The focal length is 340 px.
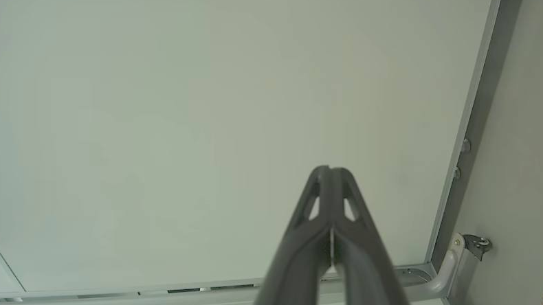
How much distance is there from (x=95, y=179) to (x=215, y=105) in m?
0.335

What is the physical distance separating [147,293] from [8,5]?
2.438 feet

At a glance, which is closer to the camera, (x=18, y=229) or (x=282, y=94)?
(x=282, y=94)

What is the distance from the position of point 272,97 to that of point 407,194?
0.434 meters

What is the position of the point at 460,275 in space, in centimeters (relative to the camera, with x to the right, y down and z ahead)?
(53.4, 35.1, 89.4)

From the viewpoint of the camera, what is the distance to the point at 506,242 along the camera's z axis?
69.4 centimetres

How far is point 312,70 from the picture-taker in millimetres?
689

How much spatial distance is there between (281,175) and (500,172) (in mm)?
507

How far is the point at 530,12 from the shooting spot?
583 mm

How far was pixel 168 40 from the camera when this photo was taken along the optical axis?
67.0 centimetres

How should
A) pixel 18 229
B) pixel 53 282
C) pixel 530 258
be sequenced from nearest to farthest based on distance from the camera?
pixel 530 258 < pixel 18 229 < pixel 53 282

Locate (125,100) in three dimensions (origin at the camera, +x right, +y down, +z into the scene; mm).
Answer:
(-292, -105, 728)

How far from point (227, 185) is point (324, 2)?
1.528ft

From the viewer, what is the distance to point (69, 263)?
96.7 cm

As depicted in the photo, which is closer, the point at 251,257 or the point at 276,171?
the point at 276,171

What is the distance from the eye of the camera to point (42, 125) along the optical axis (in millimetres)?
755

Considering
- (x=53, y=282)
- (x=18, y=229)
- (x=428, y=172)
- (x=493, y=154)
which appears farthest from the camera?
(x=53, y=282)

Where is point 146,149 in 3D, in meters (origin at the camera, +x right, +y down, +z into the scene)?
(-0.268, -0.007, 0.781)

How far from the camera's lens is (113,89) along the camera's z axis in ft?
2.351

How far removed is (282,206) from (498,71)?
60.2 centimetres

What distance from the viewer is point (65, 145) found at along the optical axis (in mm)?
777

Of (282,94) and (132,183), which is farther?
(132,183)

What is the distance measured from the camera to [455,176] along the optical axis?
0.885 metres
